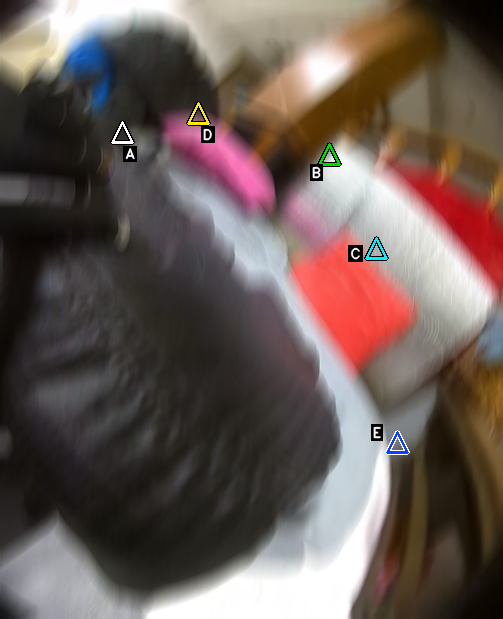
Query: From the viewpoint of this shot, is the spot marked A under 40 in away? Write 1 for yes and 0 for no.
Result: 1
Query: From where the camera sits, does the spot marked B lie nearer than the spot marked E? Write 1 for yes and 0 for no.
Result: 0
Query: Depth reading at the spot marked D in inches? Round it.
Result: Its depth is about 25 in.
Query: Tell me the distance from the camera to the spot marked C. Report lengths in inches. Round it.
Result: It's 30 in away.
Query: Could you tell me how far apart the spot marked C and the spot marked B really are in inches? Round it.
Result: Best guess: 19 in.
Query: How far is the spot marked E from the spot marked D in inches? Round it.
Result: That's roughly 57 in.
